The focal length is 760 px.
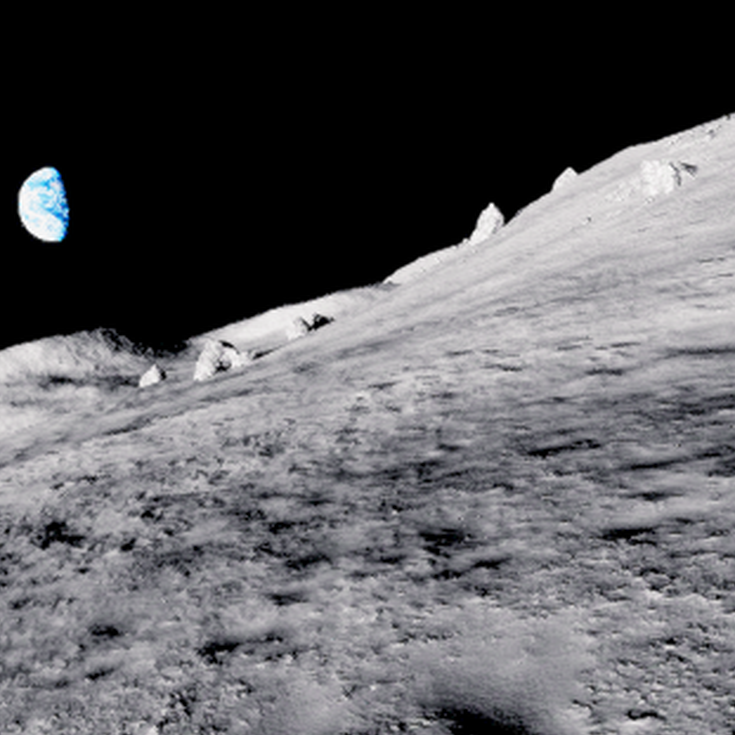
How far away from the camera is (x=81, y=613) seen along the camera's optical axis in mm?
9900

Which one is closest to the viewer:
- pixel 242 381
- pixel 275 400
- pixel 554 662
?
pixel 554 662

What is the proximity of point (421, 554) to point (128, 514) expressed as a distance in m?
10.1

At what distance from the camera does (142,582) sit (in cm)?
1052

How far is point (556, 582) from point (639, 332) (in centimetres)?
1396

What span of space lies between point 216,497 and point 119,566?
357cm

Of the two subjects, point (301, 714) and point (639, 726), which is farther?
point (301, 714)

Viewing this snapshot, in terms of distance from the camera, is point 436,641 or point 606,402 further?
point 606,402

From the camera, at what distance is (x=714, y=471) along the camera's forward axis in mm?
8031

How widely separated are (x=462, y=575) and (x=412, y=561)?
955 mm

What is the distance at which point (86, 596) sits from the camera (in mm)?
10666

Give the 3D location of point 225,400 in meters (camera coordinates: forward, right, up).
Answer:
(37.02, -6.77, -1.82)

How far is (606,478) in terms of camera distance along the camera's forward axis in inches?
352

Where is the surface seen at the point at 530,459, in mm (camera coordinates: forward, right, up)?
(10900, 2411, -1399)

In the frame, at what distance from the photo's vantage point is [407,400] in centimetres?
2016

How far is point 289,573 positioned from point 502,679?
14.2ft

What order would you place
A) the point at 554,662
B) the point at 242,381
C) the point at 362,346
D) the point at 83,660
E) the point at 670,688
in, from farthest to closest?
1. the point at 242,381
2. the point at 362,346
3. the point at 83,660
4. the point at 554,662
5. the point at 670,688

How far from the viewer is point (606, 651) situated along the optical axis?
5013mm

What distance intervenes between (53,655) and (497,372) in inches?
545

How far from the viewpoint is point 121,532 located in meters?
14.6

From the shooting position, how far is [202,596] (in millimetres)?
9049

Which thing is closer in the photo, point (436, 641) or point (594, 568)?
point (436, 641)

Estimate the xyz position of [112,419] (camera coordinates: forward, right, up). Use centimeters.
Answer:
(5736, -1888, -423)
